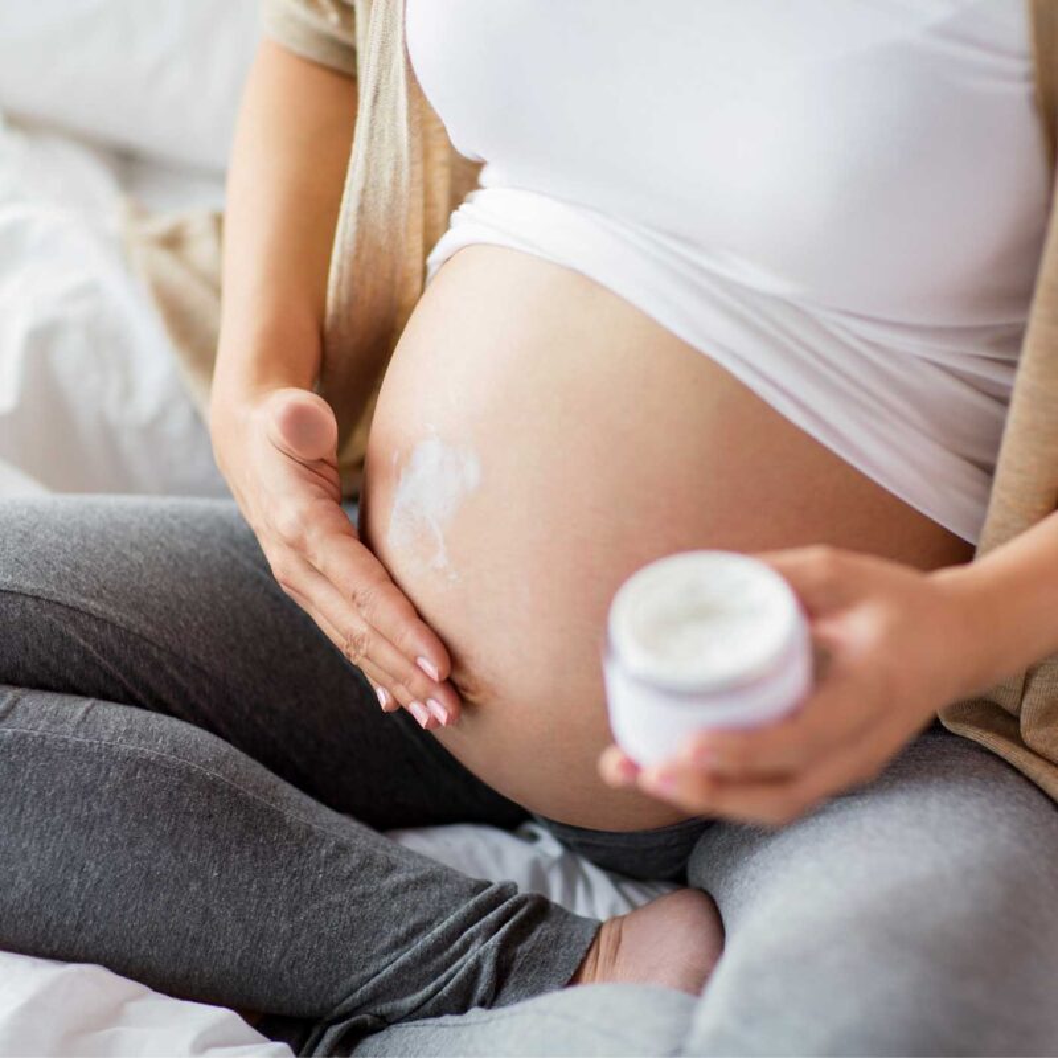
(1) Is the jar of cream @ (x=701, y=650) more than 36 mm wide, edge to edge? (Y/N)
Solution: Y.
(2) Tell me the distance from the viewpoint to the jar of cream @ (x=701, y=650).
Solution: Approximately 581 mm.
